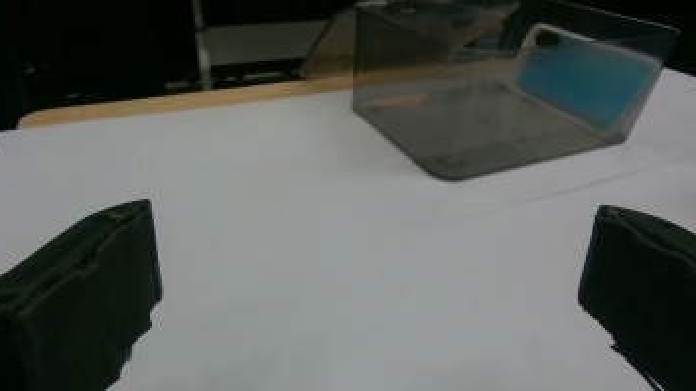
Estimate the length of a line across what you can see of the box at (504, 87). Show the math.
True span ~ 25.8 cm
Edge pixels: (353, 87), (651, 87)
Span in pixels = 651 - 353 = 298 px
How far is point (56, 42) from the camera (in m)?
1.523
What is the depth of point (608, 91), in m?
0.346
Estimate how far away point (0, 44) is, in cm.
121.4
